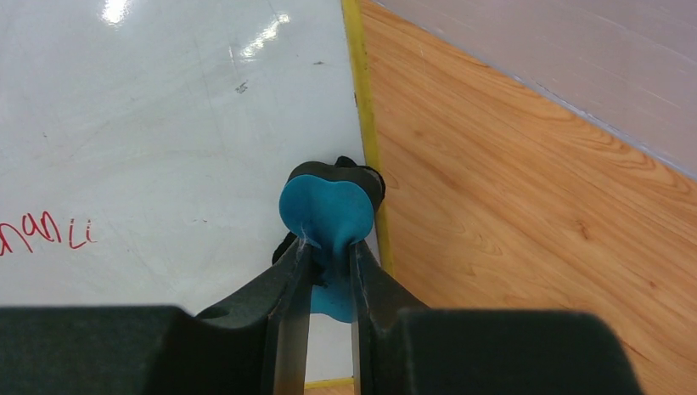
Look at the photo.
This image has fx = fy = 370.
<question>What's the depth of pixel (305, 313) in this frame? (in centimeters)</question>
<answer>Approximately 7cm.</answer>
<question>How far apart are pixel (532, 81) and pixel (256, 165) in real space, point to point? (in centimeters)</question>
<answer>Approximately 28cm.</answer>
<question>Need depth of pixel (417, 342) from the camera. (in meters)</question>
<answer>Approximately 0.03m.</answer>
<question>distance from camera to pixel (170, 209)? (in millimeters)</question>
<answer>Approximately 151mm.</answer>
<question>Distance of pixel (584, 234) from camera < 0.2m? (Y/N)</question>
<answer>N.</answer>
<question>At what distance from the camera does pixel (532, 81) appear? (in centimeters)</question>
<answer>Approximately 32cm.</answer>
